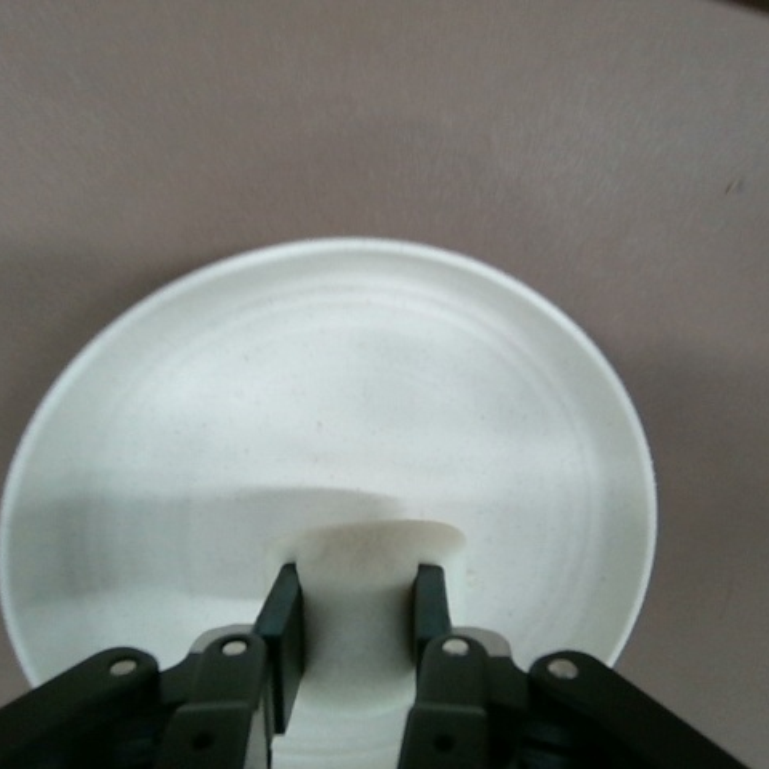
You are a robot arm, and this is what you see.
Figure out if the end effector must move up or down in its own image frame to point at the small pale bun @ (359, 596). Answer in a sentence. To be aimed dead at the small pale bun @ (359, 596), I should move in my camera view up.
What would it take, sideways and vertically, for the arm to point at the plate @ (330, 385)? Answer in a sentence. Lining the jaws up with the plate @ (330, 385) requires a translation of 0.4 in to the left and 2.4 in up.
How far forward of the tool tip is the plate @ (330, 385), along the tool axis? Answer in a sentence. Only counting the approach direction, the plate @ (330, 385) is forward of the fingertip plane by 1.1 in.
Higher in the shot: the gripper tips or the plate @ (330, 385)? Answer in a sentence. In the shot, the plate @ (330, 385) appears higher than the gripper tips.
